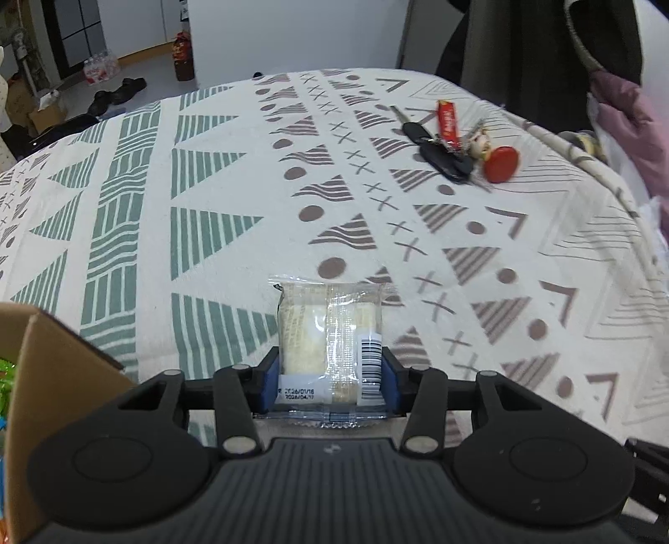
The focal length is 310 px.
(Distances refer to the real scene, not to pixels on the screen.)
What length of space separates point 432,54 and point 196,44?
968mm

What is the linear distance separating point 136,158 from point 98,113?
1522 mm

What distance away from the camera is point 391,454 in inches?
2.21

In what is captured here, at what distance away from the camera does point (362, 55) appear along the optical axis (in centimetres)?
116.0

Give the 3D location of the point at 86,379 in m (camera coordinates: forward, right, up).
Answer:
(0.092, -0.098, -0.040)

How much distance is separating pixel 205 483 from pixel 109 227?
25.7 centimetres

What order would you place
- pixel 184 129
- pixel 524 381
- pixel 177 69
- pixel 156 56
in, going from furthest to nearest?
pixel 156 56 > pixel 177 69 > pixel 184 129 > pixel 524 381

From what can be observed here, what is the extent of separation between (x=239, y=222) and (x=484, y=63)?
0.482m

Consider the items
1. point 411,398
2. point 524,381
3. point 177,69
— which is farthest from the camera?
point 177,69

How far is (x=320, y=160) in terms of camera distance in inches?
10.38

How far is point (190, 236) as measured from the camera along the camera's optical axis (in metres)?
0.215

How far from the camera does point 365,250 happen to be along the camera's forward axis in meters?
0.215

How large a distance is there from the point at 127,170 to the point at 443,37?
1219mm

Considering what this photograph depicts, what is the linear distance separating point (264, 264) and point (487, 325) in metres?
0.156

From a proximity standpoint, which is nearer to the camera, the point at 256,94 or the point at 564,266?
the point at 564,266

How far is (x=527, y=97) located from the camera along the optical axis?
14.54 inches

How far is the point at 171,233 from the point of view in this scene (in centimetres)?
21.6

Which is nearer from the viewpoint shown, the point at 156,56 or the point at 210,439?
the point at 210,439

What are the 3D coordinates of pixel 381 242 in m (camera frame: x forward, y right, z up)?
(0.220, 0.036, 0.026)

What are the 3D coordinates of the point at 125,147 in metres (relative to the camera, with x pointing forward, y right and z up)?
(0.283, -0.240, 0.154)

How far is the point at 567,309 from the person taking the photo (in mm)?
197

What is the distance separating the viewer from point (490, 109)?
312 mm

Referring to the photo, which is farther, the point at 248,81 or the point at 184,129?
the point at 248,81
